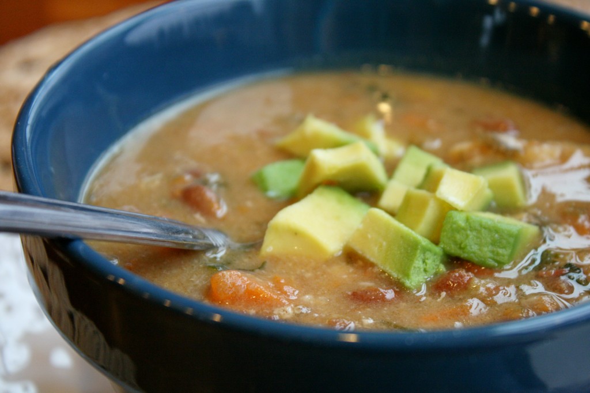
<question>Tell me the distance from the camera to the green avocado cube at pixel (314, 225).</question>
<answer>~22cm</answer>
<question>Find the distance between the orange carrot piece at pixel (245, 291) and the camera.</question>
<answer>~20cm</answer>
